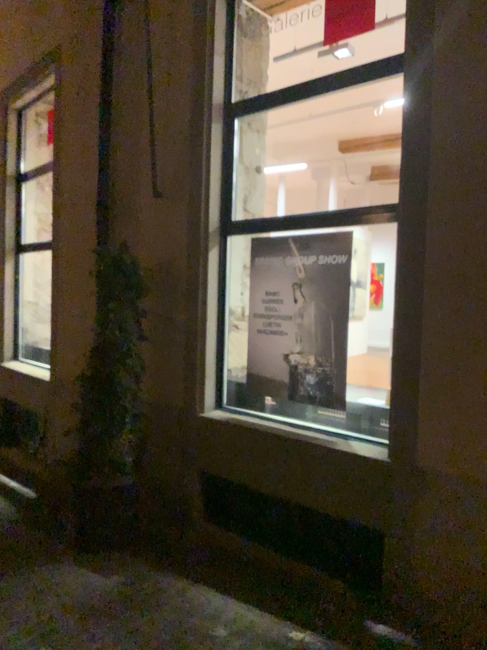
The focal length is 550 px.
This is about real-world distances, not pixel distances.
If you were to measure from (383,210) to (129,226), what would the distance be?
217 cm

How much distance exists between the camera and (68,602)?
3.12 meters

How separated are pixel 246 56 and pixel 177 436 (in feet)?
10.00

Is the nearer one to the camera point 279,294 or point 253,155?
point 279,294

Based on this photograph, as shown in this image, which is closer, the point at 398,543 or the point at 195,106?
the point at 398,543

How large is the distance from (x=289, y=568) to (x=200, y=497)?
3.04ft

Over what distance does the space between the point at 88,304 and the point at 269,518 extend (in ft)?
7.90

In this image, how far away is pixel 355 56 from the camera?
3709 mm

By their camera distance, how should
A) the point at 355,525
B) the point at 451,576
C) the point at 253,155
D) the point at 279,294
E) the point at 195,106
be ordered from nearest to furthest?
the point at 451,576 → the point at 355,525 → the point at 279,294 → the point at 195,106 → the point at 253,155

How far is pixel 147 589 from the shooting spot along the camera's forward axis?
3.26 meters

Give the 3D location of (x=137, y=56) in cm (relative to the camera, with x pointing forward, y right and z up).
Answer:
(453, -88, 217)

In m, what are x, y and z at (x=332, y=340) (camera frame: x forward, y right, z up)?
(3.46, 0.57, -0.14)

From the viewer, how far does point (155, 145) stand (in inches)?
169

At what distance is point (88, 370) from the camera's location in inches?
158

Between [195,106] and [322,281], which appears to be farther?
[195,106]

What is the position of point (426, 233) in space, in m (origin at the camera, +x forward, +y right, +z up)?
(2.79, 0.94, 0.43)

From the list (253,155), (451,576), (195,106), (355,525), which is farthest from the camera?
(253,155)

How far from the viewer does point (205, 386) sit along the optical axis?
403 cm

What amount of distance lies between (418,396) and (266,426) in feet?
3.60

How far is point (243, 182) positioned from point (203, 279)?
37.5 inches

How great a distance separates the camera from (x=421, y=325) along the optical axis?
2818 millimetres

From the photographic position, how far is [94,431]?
3.92 meters

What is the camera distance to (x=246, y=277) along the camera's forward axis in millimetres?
4359
